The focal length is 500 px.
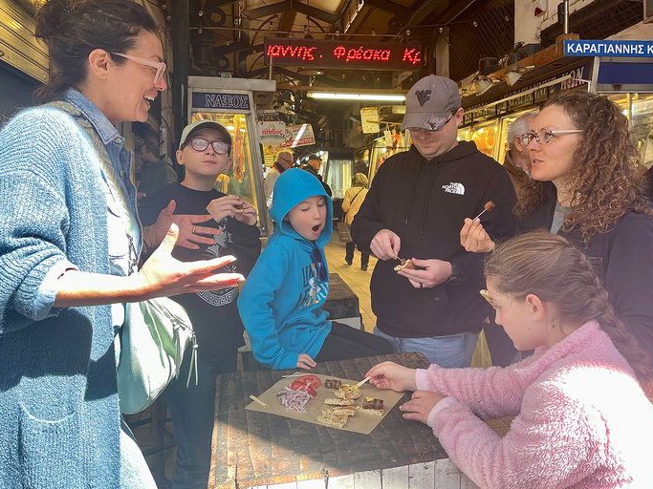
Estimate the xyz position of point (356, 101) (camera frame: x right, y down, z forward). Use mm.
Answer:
(1094, -5243, 18335)

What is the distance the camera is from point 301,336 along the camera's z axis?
227cm

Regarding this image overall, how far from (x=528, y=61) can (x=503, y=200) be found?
4.42 metres

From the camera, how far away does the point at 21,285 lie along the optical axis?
0.95 m

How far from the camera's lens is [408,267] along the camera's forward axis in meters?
2.16

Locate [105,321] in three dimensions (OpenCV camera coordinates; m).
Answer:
(-0.52, 0.18, 1.19)

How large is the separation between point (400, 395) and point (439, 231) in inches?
38.8

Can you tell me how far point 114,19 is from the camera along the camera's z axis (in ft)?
4.51

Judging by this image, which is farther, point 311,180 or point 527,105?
point 527,105

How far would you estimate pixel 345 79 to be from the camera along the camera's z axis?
42.6ft

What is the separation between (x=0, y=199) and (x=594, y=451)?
1.33 metres

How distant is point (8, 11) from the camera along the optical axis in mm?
2575

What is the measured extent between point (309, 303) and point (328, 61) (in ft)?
21.7

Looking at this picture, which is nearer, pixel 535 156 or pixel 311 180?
pixel 535 156

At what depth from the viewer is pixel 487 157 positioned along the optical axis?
249 cm

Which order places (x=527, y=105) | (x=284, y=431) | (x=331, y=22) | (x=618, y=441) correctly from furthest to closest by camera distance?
(x=331, y=22), (x=527, y=105), (x=284, y=431), (x=618, y=441)

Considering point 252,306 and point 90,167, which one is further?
point 252,306

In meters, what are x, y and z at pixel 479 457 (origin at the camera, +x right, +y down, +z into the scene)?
(0.38, 0.53, 1.23)

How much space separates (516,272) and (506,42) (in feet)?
25.8

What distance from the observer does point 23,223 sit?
971 mm

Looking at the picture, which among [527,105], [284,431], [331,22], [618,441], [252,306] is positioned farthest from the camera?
[331,22]

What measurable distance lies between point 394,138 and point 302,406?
13.0 metres

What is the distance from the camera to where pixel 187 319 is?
158 centimetres
